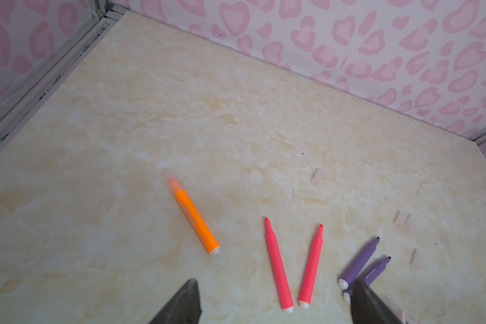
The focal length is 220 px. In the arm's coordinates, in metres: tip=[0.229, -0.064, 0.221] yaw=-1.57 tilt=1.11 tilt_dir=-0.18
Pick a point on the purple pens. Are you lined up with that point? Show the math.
Purple pens: at (361, 259)
Where the gripper would land if lowered vertically: (208, 318)
Offset right in the image ≈ 0.231 m
Offset up in the image ≈ 0.077 m
Image right, in the arm's axes = (cos(yaw), sin(yaw)) = (cos(-1.57), sin(-1.57)) = (0.001, -1.000)
Image up, in the arm's axes = (-sin(yaw), cos(yaw)) = (1.000, 0.001)
Move = offset right × image right + offset up × image up = 0.231 × (0.001, -1.000) + 0.077 × (1.000, 0.001) = (0.077, -0.231) m
Goal = tip + move = (0.229, -0.064) + (0.077, -0.231) = (0.306, -0.295) m
Length of the move = √(0.077² + (-0.231)²) = 0.243 m
Lined up (within 0.02 m)? 0.243 ≥ 0.02, so no
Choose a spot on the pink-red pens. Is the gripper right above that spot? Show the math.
Pink-red pens: at (277, 265)
Where the gripper would land if lowered vertically: (208, 318)
Offset right in the image ≈ 0.084 m
Offset up in the image ≈ 0.058 m
Image right, in the arm's axes = (cos(yaw), sin(yaw)) = (cos(-1.57), sin(-1.57)) = (0.001, -1.000)
Image up, in the arm's axes = (-sin(yaw), cos(yaw)) = (1.000, 0.001)
Move = offset right × image right + offset up × image up = 0.084 × (0.001, -1.000) + 0.058 × (1.000, 0.001) = (0.058, -0.084) m
Goal = tip + move = (0.229, -0.064) + (0.058, -0.084) = (0.287, -0.148) m
Length of the move = √(0.058² + (-0.084)²) = 0.102 m
Lined up (within 0.02 m)? 0.102 ≥ 0.02, so no
